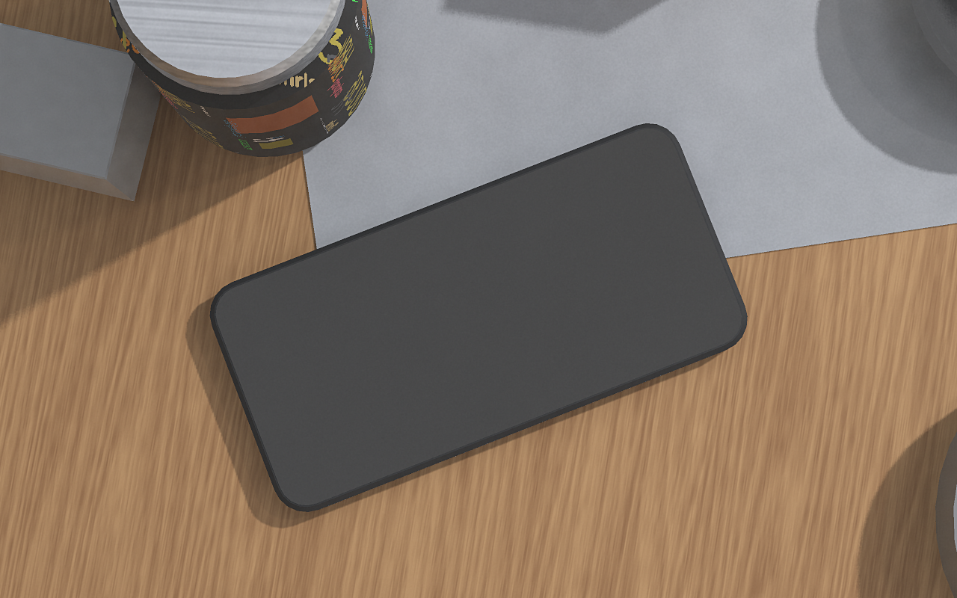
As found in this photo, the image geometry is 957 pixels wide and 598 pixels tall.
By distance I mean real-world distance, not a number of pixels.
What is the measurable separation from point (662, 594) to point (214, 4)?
228 mm

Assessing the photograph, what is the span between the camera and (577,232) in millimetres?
623

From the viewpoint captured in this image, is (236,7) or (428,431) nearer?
(236,7)

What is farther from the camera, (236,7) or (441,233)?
(441,233)

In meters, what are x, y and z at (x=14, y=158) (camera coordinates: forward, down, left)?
(0.587, -0.040, 0.132)

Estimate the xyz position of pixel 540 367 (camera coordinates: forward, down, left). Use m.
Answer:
(0.620, 0.021, -0.019)

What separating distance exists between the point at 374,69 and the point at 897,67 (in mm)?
161

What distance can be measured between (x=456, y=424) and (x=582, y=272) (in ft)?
0.195

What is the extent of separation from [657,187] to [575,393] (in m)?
0.067

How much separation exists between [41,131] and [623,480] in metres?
0.201

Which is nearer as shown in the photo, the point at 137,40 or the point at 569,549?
the point at 137,40

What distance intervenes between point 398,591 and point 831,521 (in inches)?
5.23

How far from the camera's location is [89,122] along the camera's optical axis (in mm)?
586

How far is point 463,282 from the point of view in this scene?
0.622 metres

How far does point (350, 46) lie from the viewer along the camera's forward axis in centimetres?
55.8

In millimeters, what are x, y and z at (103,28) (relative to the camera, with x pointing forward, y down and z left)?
(638, -84, 116)

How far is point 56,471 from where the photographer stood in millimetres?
626

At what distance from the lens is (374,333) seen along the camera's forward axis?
0.621m

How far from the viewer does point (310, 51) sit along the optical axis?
1.732 ft

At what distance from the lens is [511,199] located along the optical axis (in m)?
0.624

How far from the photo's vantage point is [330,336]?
2.037 ft
